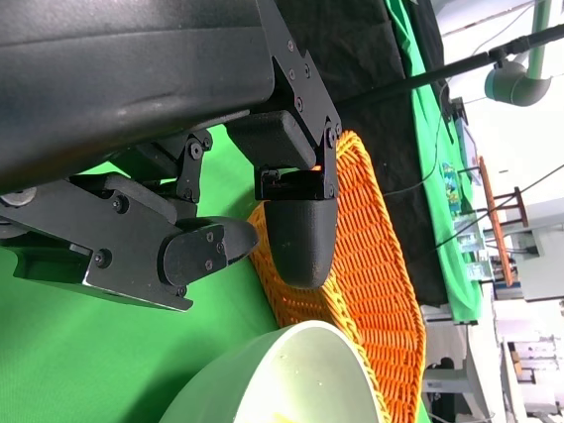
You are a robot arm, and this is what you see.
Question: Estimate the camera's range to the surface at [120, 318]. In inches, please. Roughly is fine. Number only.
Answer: 9

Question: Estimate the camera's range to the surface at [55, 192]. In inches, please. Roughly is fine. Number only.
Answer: 3

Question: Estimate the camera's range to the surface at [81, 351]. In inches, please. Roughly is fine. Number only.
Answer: 8

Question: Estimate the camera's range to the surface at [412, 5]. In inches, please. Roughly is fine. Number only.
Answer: 37

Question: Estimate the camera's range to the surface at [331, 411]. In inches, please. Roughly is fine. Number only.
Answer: 12

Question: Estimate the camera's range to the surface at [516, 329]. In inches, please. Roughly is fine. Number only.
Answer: 274

